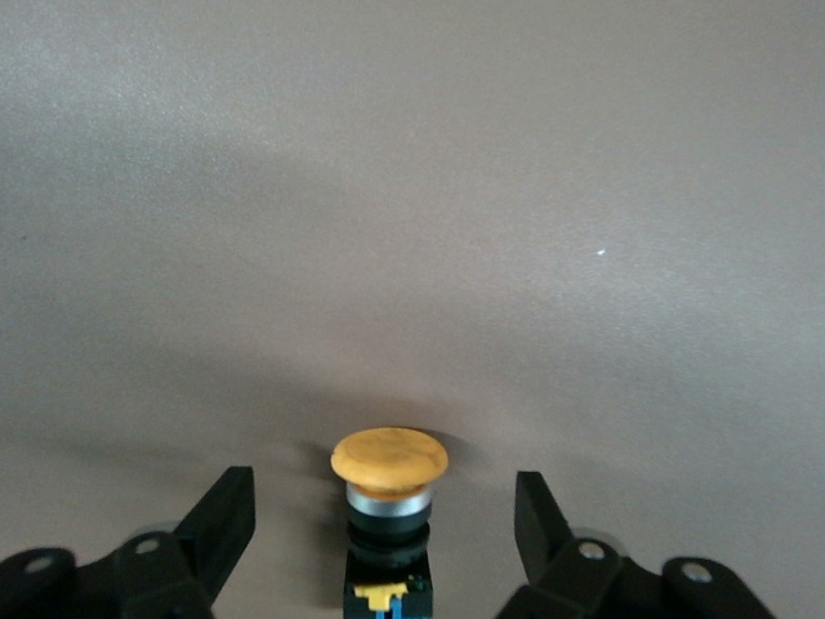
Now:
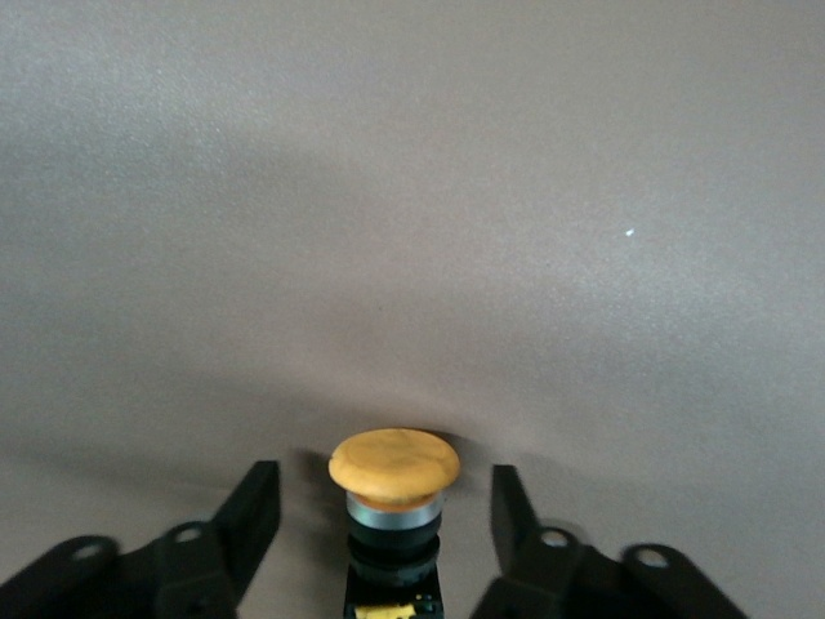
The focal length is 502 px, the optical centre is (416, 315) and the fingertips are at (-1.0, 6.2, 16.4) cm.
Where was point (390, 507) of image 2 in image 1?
[385, 497]
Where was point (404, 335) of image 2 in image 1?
[397, 343]
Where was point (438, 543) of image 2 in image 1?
[429, 530]
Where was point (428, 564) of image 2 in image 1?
[419, 548]
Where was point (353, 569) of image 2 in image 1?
[352, 552]
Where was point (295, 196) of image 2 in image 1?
[291, 209]
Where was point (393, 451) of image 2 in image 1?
[389, 447]
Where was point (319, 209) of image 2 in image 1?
[312, 221]
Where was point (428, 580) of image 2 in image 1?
[419, 563]
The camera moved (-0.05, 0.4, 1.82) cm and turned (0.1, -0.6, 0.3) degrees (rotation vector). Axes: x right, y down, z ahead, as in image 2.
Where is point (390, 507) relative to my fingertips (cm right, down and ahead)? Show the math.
Same point in image 1: (385, 497)
Lens distortion: small
Without the rotation = (385, 497) rotated by (-0.1, 0.6, -0.3) degrees = (391, 498)
Shift in y = 498 − 507 = -9 px, too small to triangulate
Depth by eye ≈ 13.8 cm
Right of the camera = (x − centre x) × depth / focal length = (390 − 416) × 13.8 / 502 = -0.7 cm
Down from the camera = (y − centre y) × depth / focal length = (507 − 315) × 13.8 / 502 = 5.3 cm
Offset = (right, down, depth) − fingertips = (-0.7, 5.3, 13.8) − (-1.0, 6.2, 16.4) = (0.3, -0.9, -2.6) cm
Would the fingertips close on that exact spot? maybe
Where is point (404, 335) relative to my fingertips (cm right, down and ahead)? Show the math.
Same point in image 1: (397, 343)
Lens distortion: small
Without the rotation = (397, 343) rotated by (-0.1, 0.6, -0.3) degrees = (402, 344)
Shift in y = 344 − 335 = 9 px, too small to triangulate
Depth by eye ≈ 16.2 cm
Right of the camera = (x − centre x) × depth / focal length = (404 − 416) × 16.2 / 502 = -0.4 cm
Down from the camera = (y − centre y) × depth / focal length = (335 − 315) × 16.2 / 502 = 0.6 cm
Offset = (right, down, depth) − fingertips = (-0.4, 0.6, 16.2) − (-1.0, 6.2, 16.4) = (0.6, -5.6, -0.2) cm
Would the fingertips close on that exact spot? no
